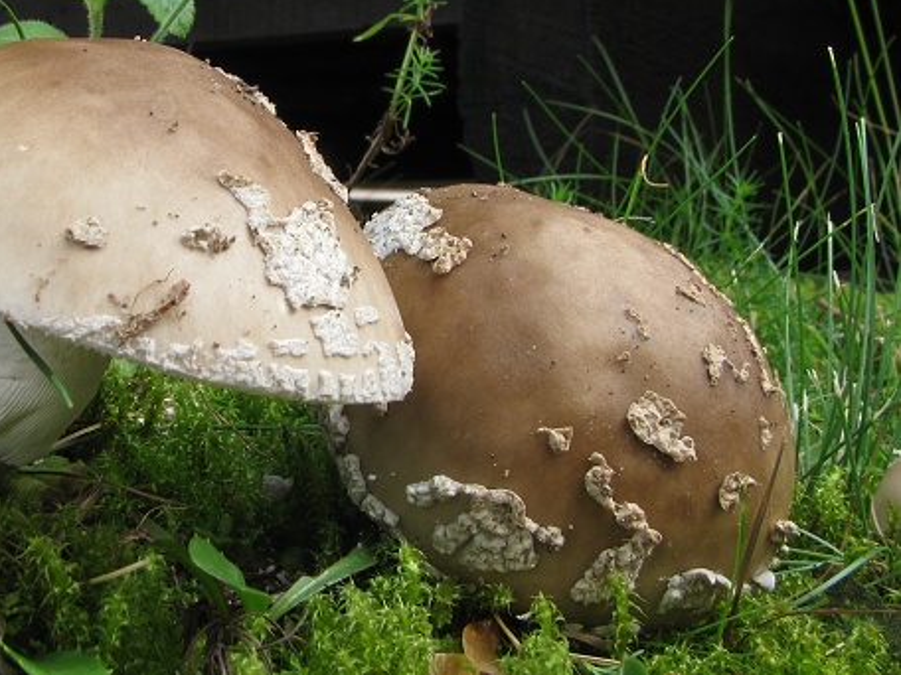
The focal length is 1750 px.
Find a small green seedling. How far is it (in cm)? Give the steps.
Pixel: (238, 583)
Endpoints: (153, 541), (372, 565)
Size in the image = √((372 − 153)² + (565 − 541)²) = 220 px
True size ≈ 3.5 cm
Distance = focal length × true size ÷ size in the image = 1750 × 3.5 ÷ 220 = 27.8 cm
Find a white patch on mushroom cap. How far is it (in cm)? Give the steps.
Pixel: (485, 525)
Endpoints: (408, 490), (558, 549)
Size in the image = √((558 − 408)² + (549 − 490)²) = 161 px
True size ≈ 2.7 cm
Distance = focal length × true size ÷ size in the image = 1750 × 2.7 ÷ 161 = 29.3 cm
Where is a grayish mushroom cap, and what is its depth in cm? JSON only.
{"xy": [121, 218], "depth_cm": 25.9}
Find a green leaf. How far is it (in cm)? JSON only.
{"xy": [6, 36], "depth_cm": 33.9}
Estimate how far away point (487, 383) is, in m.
0.298
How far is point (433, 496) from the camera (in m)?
0.297
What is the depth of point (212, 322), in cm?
25.7
